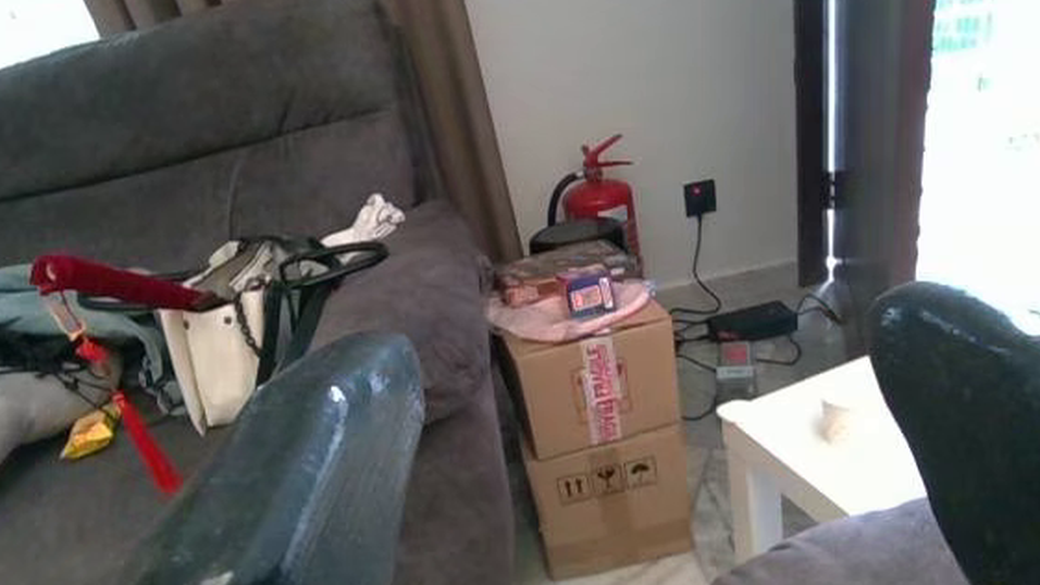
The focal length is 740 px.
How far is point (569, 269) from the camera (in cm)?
114.0
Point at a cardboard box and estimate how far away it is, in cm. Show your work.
Position in the image: (615, 508)
Endpoints: (538, 512), (687, 492)
Apparent size = sqrt((687 - 538)**2 + (512 - 492)**2) = 150 px
Physical size ~ 23.5 cm
Distance from the camera = focal length * physical size / apparent size = 740 * 23.5 / 150 = 115.9 cm
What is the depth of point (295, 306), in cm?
94.4
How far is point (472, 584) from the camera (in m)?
0.930
